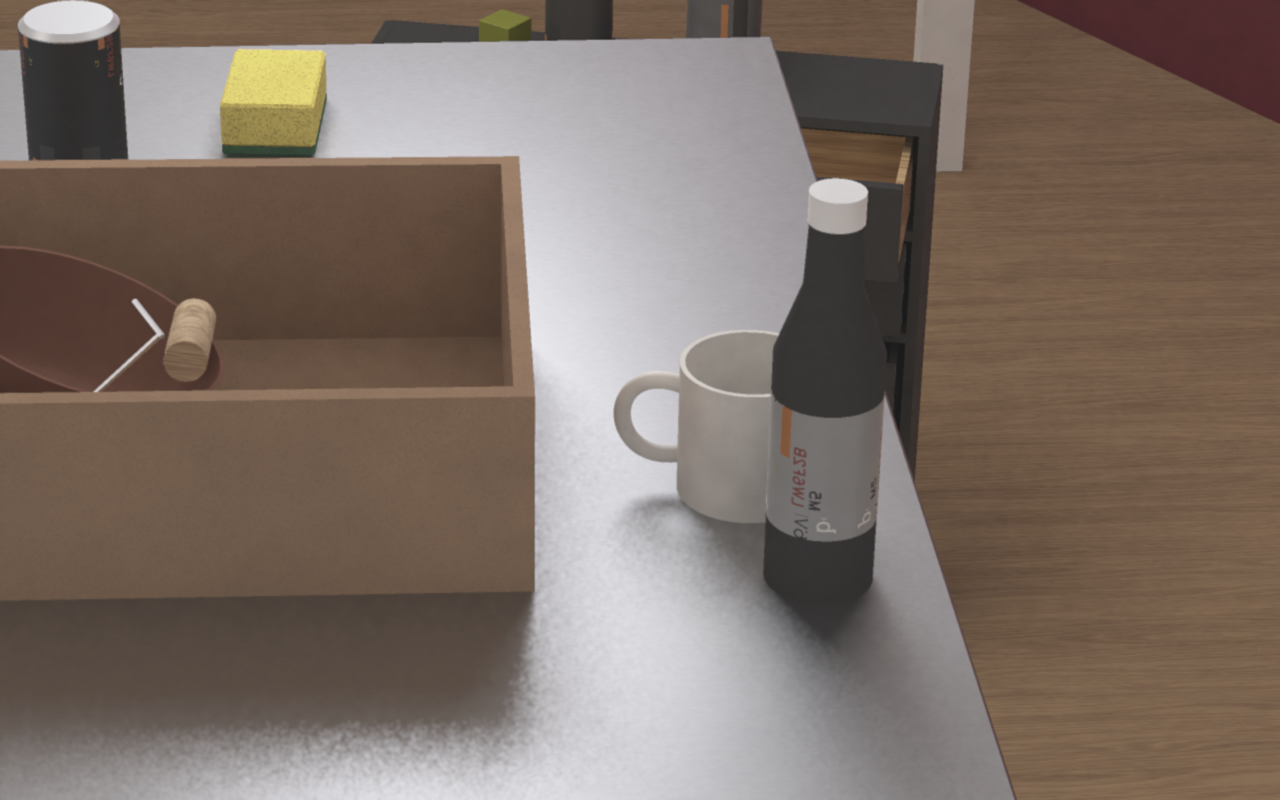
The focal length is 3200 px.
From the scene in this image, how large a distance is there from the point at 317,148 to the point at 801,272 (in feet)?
1.228

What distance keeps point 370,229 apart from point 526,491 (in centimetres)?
30.2

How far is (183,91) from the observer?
90.77 inches

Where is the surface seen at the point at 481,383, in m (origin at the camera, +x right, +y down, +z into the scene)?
(-0.095, -0.010, 1.924)

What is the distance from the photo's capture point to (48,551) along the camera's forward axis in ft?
5.567

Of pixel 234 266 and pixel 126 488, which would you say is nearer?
pixel 126 488

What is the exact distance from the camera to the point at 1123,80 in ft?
15.523

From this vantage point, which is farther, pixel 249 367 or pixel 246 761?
pixel 249 367

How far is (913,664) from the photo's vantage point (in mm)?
1672

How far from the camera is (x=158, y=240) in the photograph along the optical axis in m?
1.932

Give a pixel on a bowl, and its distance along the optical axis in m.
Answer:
(82, 328), 1.857 m

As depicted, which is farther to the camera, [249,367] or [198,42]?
[198,42]

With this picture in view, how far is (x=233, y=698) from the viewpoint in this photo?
5.358 ft

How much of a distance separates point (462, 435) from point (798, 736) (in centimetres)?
23.8

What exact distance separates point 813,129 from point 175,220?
136.5cm

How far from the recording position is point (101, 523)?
1.690 m

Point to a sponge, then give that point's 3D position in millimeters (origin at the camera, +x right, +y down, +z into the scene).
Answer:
(273, 102), at (-251, -204, 2198)

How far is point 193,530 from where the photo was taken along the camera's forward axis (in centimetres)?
169.6

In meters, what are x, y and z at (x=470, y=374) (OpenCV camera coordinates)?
(-0.102, -0.015, 1.934)
